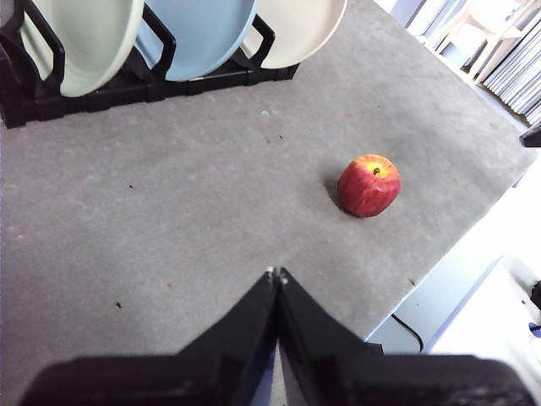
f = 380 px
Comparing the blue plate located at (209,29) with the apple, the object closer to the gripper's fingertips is the apple.
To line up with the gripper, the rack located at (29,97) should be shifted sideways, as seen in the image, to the right.
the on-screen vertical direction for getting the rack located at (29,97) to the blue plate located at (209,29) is up
